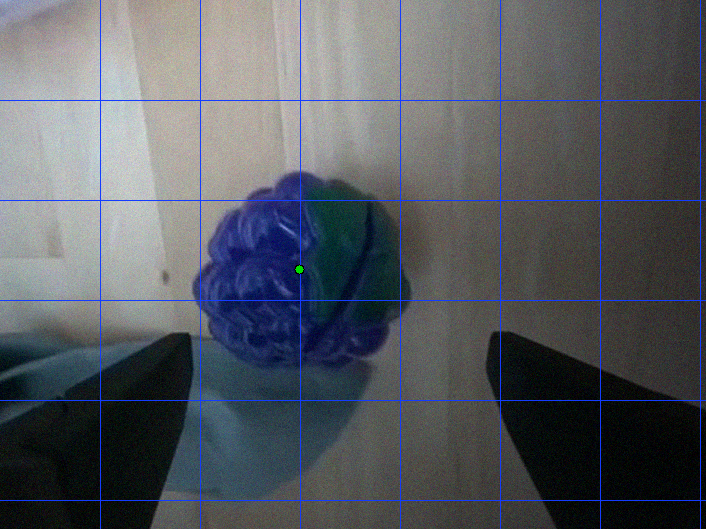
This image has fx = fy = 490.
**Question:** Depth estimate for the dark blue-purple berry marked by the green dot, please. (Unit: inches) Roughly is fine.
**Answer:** 4 inches

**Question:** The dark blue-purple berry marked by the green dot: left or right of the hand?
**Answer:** Left

